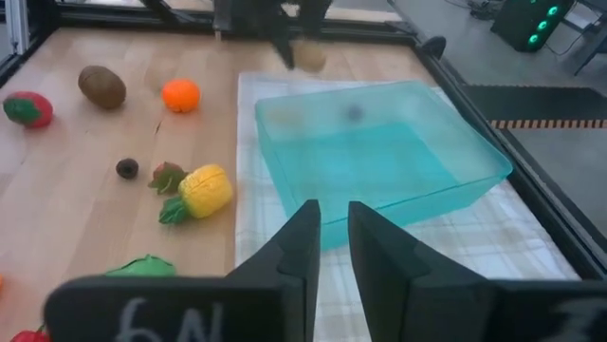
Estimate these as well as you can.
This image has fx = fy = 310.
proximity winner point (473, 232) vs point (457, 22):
Point (473, 232)
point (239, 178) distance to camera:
36.9 cm
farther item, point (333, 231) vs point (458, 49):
Point (458, 49)
